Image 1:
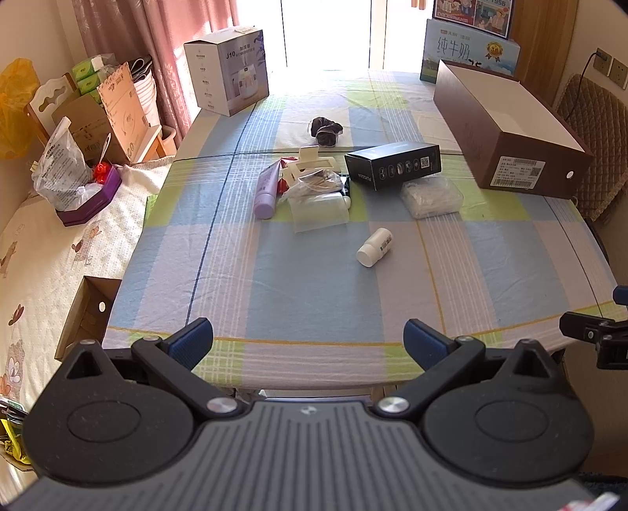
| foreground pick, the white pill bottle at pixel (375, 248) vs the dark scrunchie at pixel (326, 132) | The white pill bottle |
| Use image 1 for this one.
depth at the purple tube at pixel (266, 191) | 39cm |
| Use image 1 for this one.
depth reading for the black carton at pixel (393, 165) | 38cm |
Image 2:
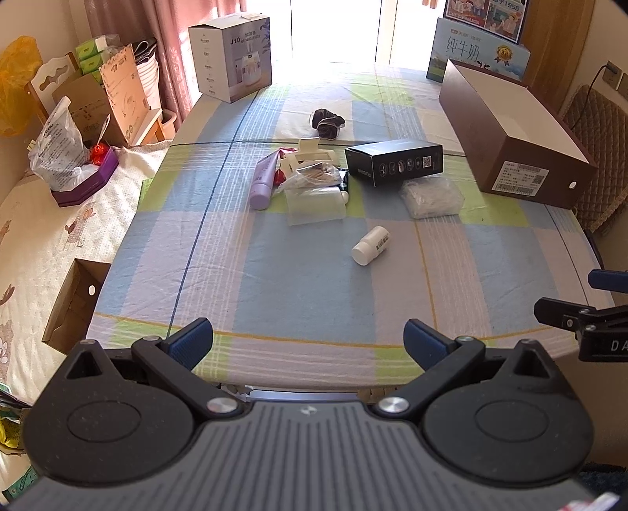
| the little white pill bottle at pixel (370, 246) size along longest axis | 5cm |
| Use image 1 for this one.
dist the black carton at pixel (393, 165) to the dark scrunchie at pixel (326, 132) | 15cm |
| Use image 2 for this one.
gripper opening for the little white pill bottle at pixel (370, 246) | 3cm |
